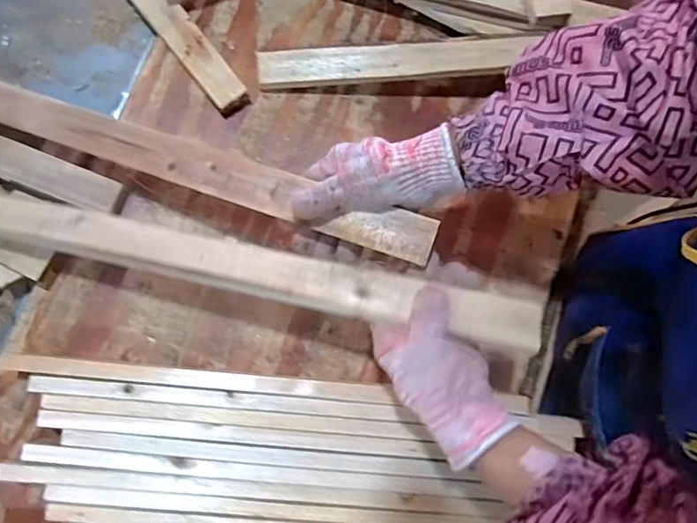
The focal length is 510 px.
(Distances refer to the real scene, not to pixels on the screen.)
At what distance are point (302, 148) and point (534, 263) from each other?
277 millimetres

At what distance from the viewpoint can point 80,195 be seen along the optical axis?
0.497m

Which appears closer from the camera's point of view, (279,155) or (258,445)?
(258,445)

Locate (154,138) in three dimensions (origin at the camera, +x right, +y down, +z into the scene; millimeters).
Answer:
(-181, -115, 463)

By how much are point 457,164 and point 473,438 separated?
20.3cm

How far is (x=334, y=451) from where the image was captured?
47.2cm

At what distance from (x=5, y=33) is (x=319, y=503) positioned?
24.12 inches

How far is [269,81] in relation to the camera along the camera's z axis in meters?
0.552

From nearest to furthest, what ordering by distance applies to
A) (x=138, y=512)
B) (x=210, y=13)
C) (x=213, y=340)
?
(x=138, y=512) → (x=213, y=340) → (x=210, y=13)

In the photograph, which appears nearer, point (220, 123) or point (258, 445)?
point (258, 445)

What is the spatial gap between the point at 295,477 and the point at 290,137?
34.7 centimetres

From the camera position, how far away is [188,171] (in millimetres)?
455

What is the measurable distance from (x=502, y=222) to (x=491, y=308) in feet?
0.526

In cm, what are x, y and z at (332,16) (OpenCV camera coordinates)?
(-2.0, -28.2, 58.9)

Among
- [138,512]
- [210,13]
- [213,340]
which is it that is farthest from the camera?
[210,13]

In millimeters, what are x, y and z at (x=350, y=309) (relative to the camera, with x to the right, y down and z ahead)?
(1, 40, 424)

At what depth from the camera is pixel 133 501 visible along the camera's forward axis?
1.458 ft

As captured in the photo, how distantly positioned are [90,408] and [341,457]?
236 mm

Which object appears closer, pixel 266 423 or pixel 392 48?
pixel 266 423

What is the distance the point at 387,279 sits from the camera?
0.431 m

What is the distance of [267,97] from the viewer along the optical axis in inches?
22.06

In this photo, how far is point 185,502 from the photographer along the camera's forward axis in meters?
0.451

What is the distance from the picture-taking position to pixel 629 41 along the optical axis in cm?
34.3
